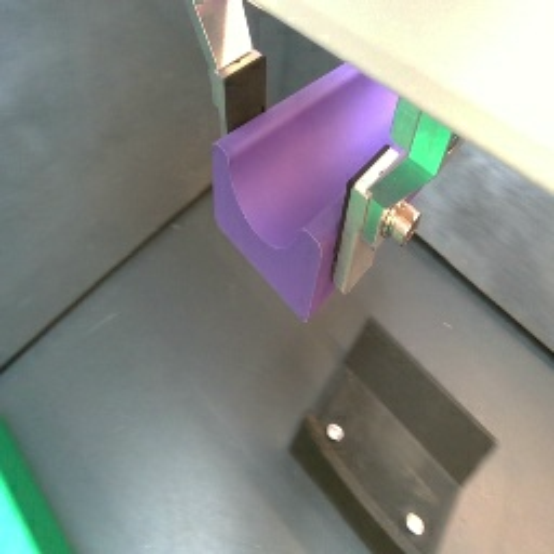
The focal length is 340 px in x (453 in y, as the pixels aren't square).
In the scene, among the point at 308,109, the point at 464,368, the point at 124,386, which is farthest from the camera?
the point at 464,368

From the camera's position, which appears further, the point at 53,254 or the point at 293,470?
the point at 53,254

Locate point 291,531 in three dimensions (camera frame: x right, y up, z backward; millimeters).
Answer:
(16, -143, -255)

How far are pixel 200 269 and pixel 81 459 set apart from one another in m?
0.159

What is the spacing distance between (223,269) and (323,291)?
8.58 inches

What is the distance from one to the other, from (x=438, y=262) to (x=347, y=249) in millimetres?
292

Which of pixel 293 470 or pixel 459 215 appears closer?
pixel 293 470

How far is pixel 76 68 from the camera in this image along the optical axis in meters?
0.295

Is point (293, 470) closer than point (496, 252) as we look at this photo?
Yes

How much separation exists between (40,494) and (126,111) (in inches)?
9.96

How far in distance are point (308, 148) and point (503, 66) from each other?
11.6 centimetres

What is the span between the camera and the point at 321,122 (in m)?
0.176

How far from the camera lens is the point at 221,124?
0.158m

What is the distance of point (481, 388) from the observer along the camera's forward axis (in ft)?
1.029

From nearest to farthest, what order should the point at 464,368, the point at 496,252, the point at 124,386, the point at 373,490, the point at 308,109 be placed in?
the point at 308,109, the point at 373,490, the point at 124,386, the point at 464,368, the point at 496,252

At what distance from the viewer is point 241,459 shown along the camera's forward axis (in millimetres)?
273

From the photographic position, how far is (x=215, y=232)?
14.33 inches

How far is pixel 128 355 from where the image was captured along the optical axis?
301 millimetres

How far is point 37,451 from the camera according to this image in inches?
10.38

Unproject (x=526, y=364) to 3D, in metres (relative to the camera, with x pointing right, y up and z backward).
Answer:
(0.250, -0.062, -0.327)

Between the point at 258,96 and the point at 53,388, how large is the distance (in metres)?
0.256

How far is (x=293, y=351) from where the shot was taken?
1.033ft

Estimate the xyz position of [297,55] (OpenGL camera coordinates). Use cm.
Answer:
(3.4, 21.0, -42.1)
